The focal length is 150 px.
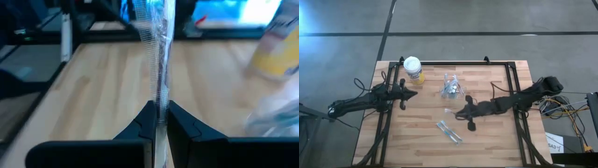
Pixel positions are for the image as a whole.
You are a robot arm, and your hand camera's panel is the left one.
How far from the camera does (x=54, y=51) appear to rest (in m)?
0.521

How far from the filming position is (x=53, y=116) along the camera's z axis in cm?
33.0

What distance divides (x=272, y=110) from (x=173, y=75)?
0.233 metres

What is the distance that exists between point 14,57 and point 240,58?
727mm

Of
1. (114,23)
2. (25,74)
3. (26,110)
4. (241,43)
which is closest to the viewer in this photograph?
(26,110)

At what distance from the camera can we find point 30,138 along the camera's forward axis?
294 mm

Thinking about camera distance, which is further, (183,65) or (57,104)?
(183,65)

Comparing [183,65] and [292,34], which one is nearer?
[292,34]

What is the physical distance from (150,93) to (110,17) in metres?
0.301

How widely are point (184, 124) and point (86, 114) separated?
306mm

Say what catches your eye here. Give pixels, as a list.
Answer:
- clear wrapper [159,61]

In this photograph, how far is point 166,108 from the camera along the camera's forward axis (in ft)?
0.313

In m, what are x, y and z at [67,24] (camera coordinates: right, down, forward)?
(-0.262, -0.184, 0.485)

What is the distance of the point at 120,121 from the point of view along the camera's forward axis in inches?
12.45

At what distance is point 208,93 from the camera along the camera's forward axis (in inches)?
14.28

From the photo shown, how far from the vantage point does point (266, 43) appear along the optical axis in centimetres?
36.9

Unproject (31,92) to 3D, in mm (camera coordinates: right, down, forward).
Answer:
(-299, 27, 384)

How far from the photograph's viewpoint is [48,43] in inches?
22.10
